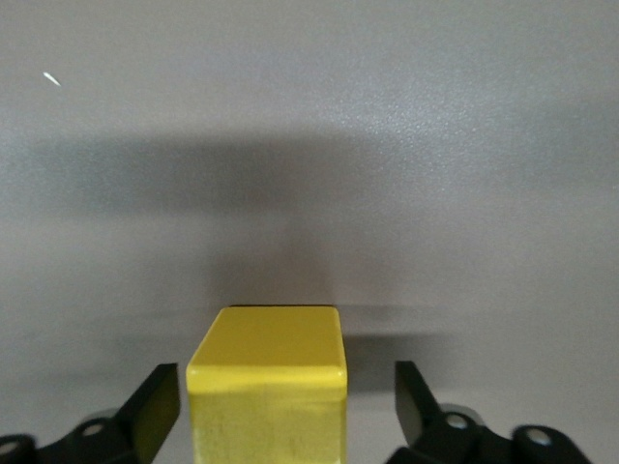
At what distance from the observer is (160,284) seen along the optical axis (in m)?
0.157

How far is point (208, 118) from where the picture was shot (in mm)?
143

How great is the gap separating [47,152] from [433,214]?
0.155 m

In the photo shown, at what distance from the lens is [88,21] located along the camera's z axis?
0.137 m

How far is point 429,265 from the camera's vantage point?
153 millimetres

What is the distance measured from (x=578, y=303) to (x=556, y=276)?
0.051ft

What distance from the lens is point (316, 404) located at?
0.114 metres

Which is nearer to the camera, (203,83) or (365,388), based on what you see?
(203,83)

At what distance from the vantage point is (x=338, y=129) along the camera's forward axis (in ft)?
0.470

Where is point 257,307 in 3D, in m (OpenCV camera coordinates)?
(-0.023, 0.031, 0.157)

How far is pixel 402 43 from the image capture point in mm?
137

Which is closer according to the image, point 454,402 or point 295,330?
point 295,330

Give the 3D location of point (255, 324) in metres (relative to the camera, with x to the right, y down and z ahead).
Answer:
(-0.021, 0.035, 0.143)

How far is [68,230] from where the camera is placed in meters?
0.153

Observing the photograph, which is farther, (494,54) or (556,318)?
(556,318)

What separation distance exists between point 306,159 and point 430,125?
49 millimetres

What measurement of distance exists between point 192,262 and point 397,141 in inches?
3.75

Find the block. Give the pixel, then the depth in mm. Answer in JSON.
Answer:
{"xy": [271, 359], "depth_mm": 120}
